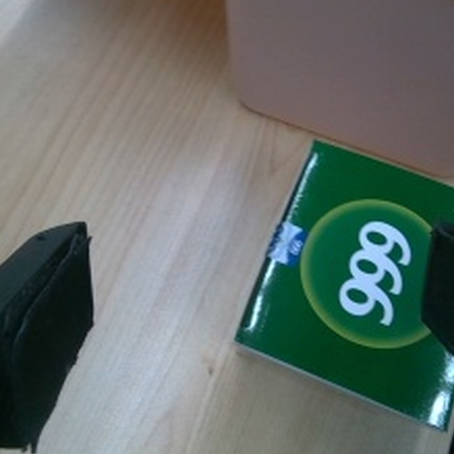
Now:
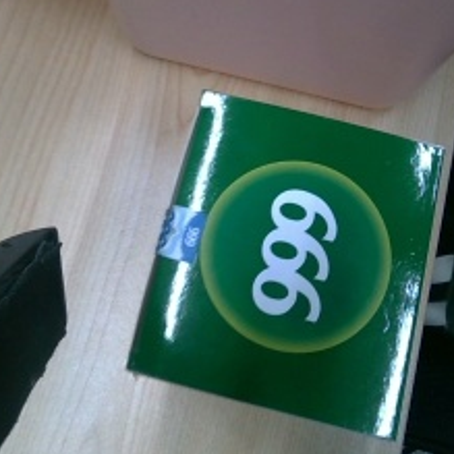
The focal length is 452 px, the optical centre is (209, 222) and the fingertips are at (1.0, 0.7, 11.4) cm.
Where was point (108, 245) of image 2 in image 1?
[201, 259]
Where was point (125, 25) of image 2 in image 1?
[239, 81]
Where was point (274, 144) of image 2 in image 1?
[365, 185]
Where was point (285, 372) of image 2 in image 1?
[359, 360]
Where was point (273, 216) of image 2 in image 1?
[361, 239]
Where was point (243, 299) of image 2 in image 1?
[332, 300]
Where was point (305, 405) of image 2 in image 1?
[371, 388]
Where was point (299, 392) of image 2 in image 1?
[369, 379]
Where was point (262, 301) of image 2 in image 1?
[346, 303]
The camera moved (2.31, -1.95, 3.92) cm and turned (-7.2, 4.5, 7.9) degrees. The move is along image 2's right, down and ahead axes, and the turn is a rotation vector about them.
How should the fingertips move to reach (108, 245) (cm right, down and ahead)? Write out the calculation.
Match in image 1: (201, 259)
Lens distortion: small
With the camera's turn undone = (201, 259) rotated by (7.2, -4.5, -7.9) degrees = (167, 205)
Parallax in x = 167 − 108 = 59 px
Pixels from centre = 167 − 209 = -42 px
Depth = (focal length × move right − pixels from centre × move ahead) ÷ parallax = (452 × 2.31 − (-42) × 3.92) ÷ 59 = (1044.12 − (-164.64)) ÷ 59 = 1208.76 ÷ 59 = 20.5 cm
Right of the camera = (x − centre x) × depth ÷ focal length = (108 − 209) × 20.5 ÷ 452 = -4.6 cm
Down from the camera = (y − centre y) × depth ÷ focal length = (245 − 222) × 20.5 ÷ 452 = 1.0 cm
Offset = (right, down, depth) − fingertips = (-4.6, 1.0, 20.5) − (1.0, 0.7, 11.4) = (-5.6, 0.3, 9.1) cm
Between the fingers? no
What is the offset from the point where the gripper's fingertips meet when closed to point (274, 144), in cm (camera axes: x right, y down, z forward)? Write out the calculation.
Match in image 1: (365, 185)
Lens distortion: small
With the camera's turn undone = (365, 185) rotated by (7.2, -4.5, -7.9) degrees = (319, 110)
Parallax in x = 319 − 274 = 45 px
Pixels from centre = 319 − 209 = 110 px
Depth = (focal length × move right − pixels from centre × move ahead) ÷ parallax = (452 × 2.31 − 110 × 3.92) ÷ 45 = (1044.12 − 431.2) ÷ 45 = 612.92 ÷ 45 = 13.6 cm
Right of the camera = (x − centre x) × depth ÷ focal length = (274 − 209) × 13.6 ÷ 452 = 2.0 cm
Down from the camera = (y − centre y) × depth ÷ focal length = (144 − 222) × 13.6 ÷ 452 = -2.3 cm
Offset = (right, down, depth) − fingertips = (2.0, -2.3, 13.6) − (1.0, 0.7, 11.4) = (1.0, -3.0, 2.2) cm
Between the fingers? no
